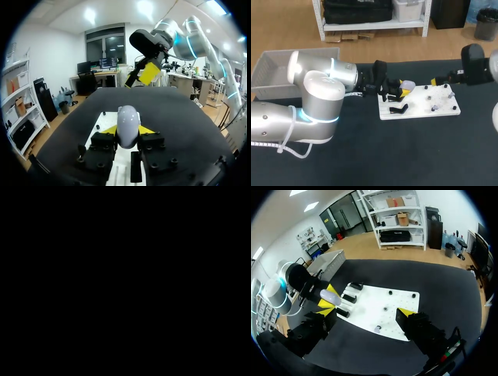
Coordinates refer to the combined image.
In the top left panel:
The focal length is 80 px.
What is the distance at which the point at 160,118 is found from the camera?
280 millimetres

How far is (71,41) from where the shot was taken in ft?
6.270

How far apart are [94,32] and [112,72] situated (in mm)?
2123

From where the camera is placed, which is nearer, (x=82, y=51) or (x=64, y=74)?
(x=64, y=74)

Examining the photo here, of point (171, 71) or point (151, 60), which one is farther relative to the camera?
point (171, 71)

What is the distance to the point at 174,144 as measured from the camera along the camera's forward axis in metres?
0.166

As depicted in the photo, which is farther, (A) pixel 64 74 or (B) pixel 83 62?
(B) pixel 83 62

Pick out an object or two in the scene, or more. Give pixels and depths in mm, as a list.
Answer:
- earbud case [127,125]: 86 mm

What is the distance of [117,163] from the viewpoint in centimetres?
13.3

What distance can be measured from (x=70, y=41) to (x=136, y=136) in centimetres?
329.7

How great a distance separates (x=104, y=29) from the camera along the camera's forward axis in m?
2.301

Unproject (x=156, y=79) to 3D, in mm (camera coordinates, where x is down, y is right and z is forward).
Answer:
(-229, 451, 1161)

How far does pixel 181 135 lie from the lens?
7.46 inches

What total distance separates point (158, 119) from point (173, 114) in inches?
3.09

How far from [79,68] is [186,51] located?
2.973 m

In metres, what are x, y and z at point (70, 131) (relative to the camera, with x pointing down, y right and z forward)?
(0.134, -0.207, 0.218)

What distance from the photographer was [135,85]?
2.350m

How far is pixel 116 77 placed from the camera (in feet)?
7.034
